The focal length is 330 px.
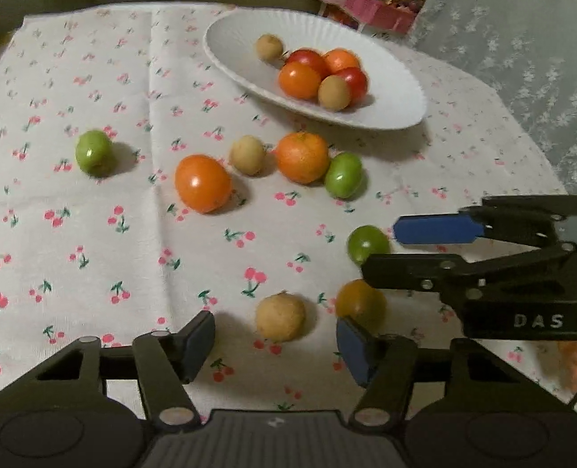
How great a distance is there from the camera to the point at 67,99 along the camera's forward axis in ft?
0.714

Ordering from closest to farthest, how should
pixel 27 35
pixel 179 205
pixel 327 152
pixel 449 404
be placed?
pixel 449 404
pixel 179 205
pixel 327 152
pixel 27 35

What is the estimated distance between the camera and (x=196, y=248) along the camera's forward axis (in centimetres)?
18.3

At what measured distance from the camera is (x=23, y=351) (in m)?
0.119

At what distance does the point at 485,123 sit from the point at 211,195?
1.414ft

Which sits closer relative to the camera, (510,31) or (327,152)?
(327,152)

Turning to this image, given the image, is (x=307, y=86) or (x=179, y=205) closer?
(x=179, y=205)

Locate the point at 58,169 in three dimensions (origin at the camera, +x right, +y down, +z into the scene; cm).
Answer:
(-15.4, -4.5, 18.2)

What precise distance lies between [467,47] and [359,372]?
1140 millimetres

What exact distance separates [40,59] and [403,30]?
1296mm

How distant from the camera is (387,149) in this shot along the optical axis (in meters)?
0.287

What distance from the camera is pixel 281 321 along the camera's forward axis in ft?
0.506

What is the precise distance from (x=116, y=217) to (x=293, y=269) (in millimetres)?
110

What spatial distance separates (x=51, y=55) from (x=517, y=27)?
1093 millimetres

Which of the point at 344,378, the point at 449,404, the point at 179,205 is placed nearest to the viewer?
the point at 449,404

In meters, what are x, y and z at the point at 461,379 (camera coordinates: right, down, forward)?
(0.045, 0.037, 0.071)

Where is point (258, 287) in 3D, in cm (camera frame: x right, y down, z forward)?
(-1.7, 2.9, 18.1)

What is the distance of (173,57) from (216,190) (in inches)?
7.43

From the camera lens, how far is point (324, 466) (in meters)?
0.045

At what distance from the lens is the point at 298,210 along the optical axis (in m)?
0.218

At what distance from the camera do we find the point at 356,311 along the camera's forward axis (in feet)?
0.549

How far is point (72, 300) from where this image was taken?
0.473 feet
